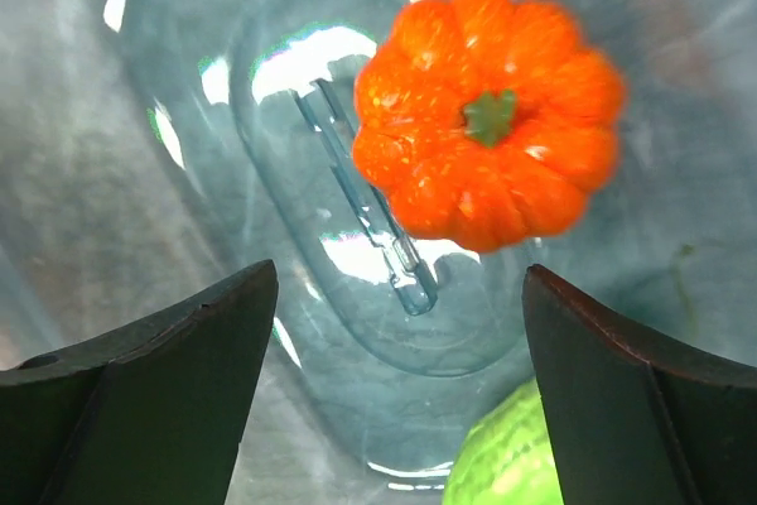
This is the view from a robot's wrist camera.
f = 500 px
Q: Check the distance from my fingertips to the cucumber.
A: 0.092 m from the fingertips.
